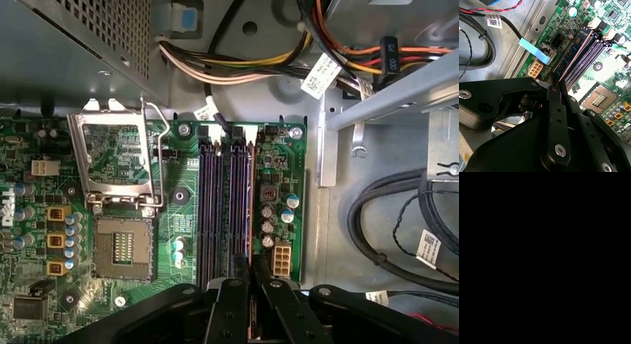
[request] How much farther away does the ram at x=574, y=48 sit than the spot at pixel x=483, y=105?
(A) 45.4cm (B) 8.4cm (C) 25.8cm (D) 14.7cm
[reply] B
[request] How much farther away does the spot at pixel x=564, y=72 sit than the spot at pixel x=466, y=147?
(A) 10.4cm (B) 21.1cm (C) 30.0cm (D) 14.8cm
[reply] A
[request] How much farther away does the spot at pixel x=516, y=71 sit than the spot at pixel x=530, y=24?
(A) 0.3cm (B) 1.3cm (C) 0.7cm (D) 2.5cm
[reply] D
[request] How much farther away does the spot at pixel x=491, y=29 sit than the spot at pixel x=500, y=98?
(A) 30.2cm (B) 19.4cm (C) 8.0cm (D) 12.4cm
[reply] C
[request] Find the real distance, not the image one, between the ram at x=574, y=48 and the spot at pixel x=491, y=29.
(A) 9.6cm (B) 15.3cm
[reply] A
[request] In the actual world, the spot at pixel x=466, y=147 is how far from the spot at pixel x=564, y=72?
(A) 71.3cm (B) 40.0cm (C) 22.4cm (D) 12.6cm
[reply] D
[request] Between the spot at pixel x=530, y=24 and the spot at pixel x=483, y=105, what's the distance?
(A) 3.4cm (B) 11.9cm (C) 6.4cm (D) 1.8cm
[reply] B
